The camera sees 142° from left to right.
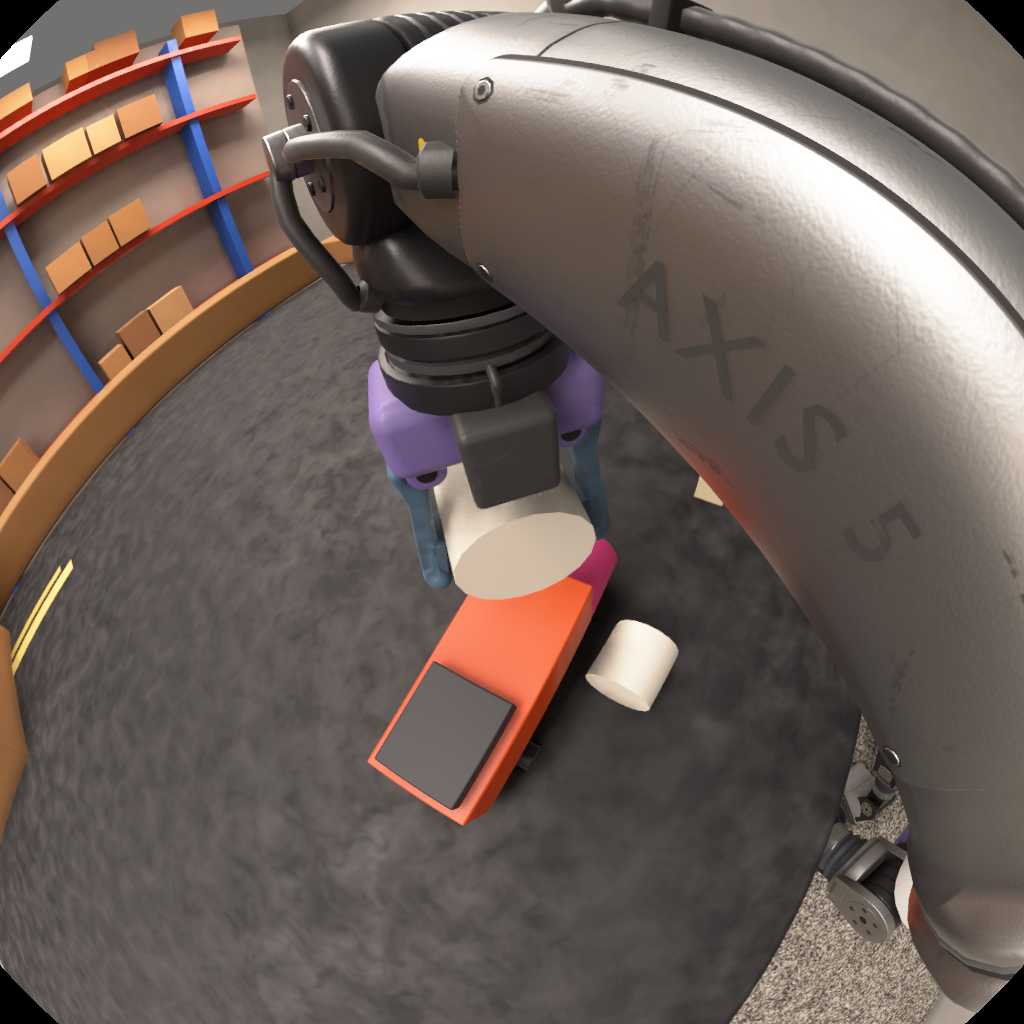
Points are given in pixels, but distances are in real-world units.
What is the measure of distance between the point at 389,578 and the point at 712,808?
0.440 metres

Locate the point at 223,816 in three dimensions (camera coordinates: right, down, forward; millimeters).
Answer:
(-339, 358, 305)

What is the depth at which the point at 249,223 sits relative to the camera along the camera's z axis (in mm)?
1904

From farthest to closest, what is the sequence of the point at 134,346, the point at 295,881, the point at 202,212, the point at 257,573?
the point at 202,212 > the point at 134,346 > the point at 257,573 > the point at 295,881

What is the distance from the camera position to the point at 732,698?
0.347 m

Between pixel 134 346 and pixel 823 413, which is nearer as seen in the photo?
pixel 823 413

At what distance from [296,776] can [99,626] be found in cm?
57.2

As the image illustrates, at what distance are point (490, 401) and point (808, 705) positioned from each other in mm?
445

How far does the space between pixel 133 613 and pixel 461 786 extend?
2.235ft

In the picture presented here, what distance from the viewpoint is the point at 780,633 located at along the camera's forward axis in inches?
14.82

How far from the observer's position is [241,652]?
439 mm

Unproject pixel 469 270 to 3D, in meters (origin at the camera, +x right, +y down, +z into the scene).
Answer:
(-0.011, -0.062, 0.093)

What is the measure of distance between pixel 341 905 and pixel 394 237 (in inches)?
20.14

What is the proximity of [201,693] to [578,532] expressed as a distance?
0.544m

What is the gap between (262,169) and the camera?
5.729 feet

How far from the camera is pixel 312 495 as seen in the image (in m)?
0.592

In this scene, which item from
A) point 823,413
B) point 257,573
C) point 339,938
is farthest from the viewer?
point 257,573

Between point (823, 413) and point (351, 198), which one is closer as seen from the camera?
point (823, 413)

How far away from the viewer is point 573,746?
1.135 feet

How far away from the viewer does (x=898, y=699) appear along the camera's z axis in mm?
28

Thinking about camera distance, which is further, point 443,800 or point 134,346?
point 134,346

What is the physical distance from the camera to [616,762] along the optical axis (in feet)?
1.084

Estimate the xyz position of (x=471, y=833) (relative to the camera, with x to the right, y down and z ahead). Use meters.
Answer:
(-0.038, 0.300, 0.302)
